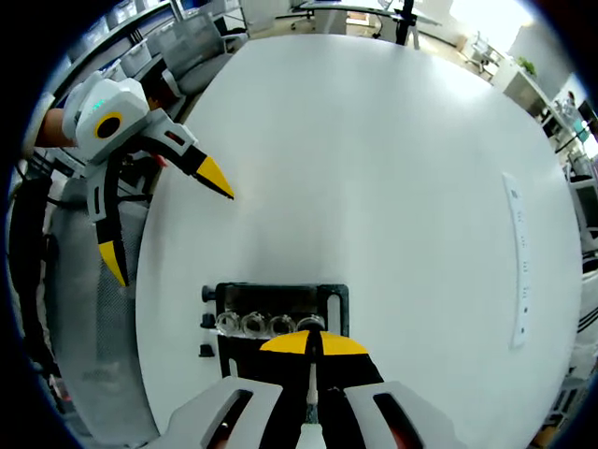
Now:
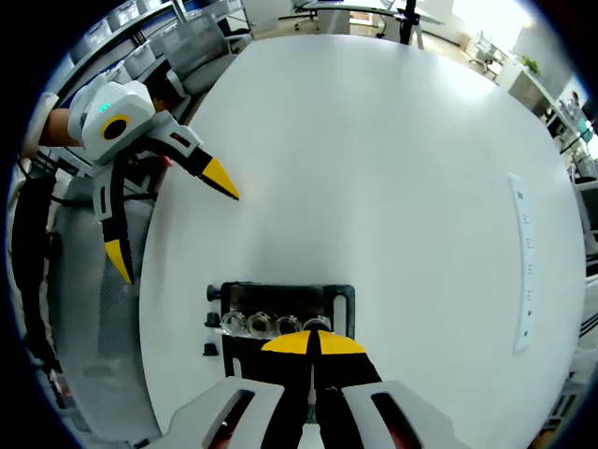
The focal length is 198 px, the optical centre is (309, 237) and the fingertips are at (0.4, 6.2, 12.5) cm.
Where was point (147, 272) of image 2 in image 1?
[142, 274]
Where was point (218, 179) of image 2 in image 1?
[213, 178]
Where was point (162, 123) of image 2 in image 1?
[156, 121]
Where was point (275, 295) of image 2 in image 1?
[268, 295]
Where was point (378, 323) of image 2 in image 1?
[373, 322]
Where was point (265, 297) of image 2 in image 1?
[259, 298]
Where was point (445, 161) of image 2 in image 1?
[439, 161]
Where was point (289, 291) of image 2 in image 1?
[282, 291]
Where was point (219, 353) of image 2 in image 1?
[215, 353]
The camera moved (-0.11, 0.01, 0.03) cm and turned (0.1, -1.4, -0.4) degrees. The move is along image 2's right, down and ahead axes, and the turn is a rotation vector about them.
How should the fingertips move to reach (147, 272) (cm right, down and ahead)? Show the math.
Match in image 1: (142, 274)
Lens distortion: too large to triangulate
Estimated depth ≈ 20.9 cm
Right of the camera ≈ -23.0 cm
Down from the camera ≈ 5.0 cm
Offset = (right, down, depth) - fingertips = (-23.0, 5.0, 20.9) - (0.4, 6.2, 12.5) = (-23.4, -1.2, 8.4) cm
Is that point where the fingertips would close? no
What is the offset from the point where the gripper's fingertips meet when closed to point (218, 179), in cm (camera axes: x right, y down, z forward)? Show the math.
Match in image 1: (213, 178)
Lens distortion: too large to triangulate
Estimated depth ≈ 17.4 cm
Right of the camera ≈ -8.9 cm
Down from the camera ≈ -5.7 cm
Offset = (right, down, depth) - fingertips = (-8.9, -5.7, 17.4) - (0.4, 6.2, 12.5) = (-9.3, -11.9, 4.9) cm
Is that point where the fingertips would close? no
